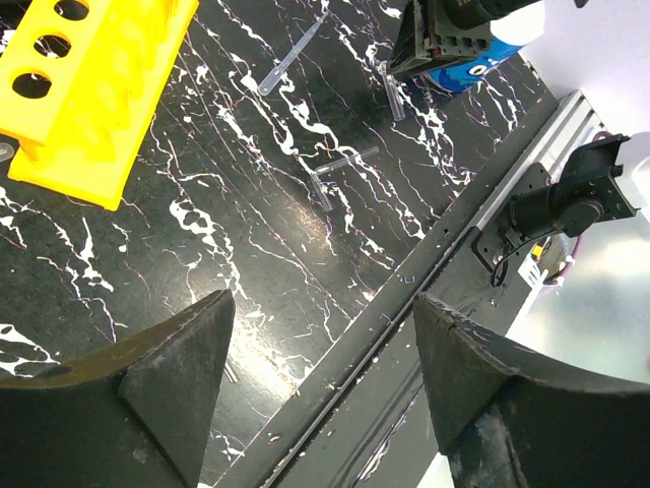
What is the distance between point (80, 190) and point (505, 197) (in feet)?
1.613

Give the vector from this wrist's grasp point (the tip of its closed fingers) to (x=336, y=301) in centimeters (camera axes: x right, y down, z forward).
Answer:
(1.2, 3.5, 25.5)

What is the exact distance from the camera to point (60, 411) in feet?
0.175

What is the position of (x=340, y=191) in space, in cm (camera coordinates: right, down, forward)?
(1.6, -6.1, 43.2)

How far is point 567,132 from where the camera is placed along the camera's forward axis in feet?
2.085

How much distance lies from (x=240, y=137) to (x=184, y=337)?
327 millimetres

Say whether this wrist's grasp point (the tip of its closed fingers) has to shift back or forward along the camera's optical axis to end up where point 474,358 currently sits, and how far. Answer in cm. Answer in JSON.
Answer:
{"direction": "back", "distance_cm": 6.1}

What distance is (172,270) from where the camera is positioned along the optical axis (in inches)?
13.50

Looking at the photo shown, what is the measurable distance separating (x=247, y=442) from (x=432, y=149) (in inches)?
15.38

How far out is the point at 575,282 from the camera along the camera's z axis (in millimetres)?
564

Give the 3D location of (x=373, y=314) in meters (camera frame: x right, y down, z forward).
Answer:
(0.050, 0.071, 0.424)

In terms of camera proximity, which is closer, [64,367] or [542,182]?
[64,367]

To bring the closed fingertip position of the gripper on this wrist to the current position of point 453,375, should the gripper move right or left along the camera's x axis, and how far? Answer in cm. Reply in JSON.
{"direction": "right", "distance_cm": 3.5}

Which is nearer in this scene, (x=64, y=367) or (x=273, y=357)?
(x=64, y=367)

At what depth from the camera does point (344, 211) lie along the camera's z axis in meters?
0.429

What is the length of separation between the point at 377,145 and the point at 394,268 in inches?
5.76

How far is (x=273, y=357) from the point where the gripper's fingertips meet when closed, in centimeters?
23.6

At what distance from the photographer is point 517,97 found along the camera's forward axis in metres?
0.599

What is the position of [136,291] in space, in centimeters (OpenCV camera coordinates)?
(-15.8, 3.6, 32.8)

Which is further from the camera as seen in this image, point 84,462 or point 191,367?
point 191,367

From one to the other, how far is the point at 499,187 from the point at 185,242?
16.65 inches

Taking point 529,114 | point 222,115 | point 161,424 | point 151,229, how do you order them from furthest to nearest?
point 529,114, point 222,115, point 151,229, point 161,424

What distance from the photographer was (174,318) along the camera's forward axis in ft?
0.364

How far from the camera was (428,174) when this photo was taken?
19.32 inches

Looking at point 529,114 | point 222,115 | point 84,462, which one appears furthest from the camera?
point 529,114

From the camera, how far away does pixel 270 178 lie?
39.9 cm

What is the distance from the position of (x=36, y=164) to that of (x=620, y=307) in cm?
75.0
